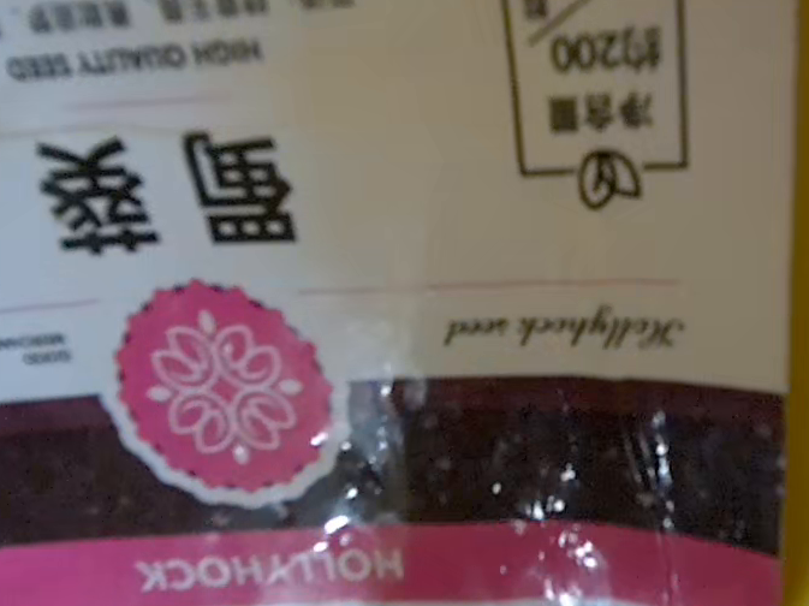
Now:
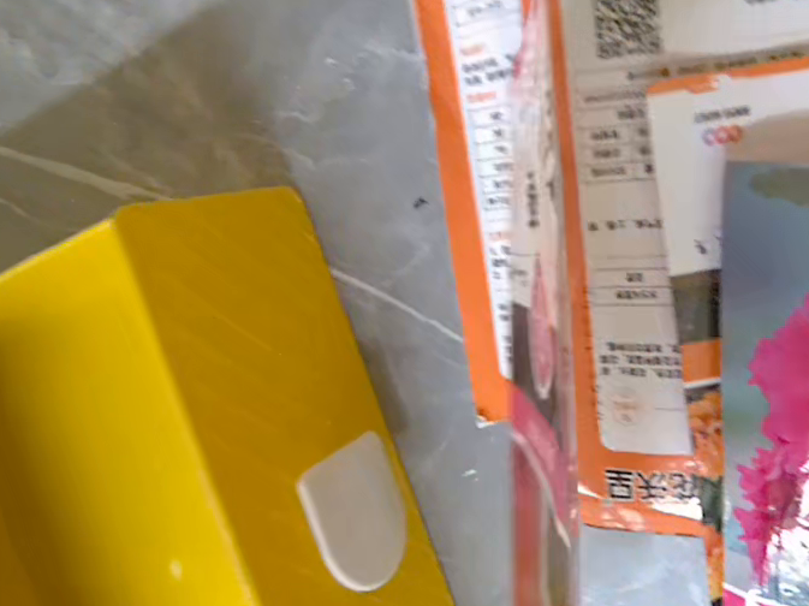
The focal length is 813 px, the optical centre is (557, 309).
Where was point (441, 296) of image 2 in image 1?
out of view
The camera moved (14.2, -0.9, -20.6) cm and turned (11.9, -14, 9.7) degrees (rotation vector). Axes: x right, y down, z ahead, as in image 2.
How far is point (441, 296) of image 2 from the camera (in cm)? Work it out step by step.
In image 1: out of view, so can't triangulate
Estimated depth ≈ 24.4 cm
